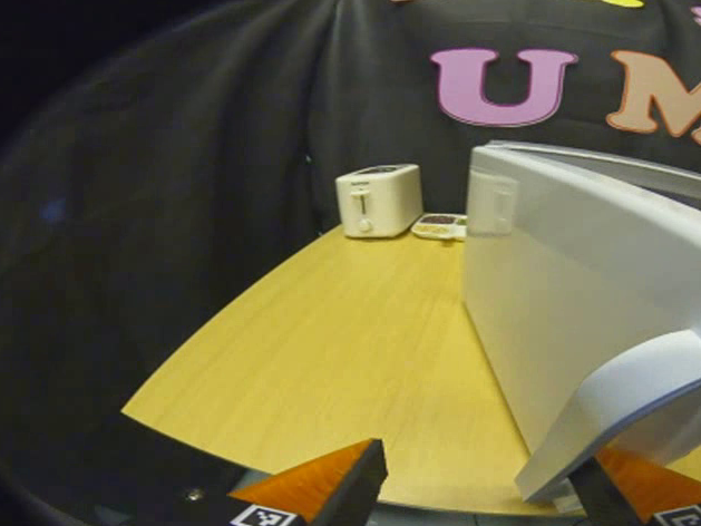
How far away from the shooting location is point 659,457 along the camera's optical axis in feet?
0.260

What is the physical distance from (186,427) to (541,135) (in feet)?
2.756

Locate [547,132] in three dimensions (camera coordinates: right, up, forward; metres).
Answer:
(0.392, 0.348, 0.647)

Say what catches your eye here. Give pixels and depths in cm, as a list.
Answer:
- white toaster (378, 200): 67.9 cm

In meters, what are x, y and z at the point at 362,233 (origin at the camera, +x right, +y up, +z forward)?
(0.022, 0.066, 0.713)

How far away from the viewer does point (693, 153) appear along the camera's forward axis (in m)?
0.491

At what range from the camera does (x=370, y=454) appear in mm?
128

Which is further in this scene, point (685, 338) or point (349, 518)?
point (349, 518)

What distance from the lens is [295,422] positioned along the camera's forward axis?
284 millimetres

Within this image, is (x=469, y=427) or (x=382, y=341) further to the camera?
(x=382, y=341)

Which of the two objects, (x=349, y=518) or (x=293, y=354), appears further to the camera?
(x=293, y=354)

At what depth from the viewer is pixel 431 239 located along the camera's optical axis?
2.206 feet

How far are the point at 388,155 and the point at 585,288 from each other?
2.587 feet

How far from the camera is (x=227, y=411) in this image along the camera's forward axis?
1.013 ft

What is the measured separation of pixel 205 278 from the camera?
2.417 feet

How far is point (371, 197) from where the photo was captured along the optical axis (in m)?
0.682

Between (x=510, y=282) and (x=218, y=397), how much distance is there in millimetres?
306

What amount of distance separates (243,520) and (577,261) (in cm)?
18.2
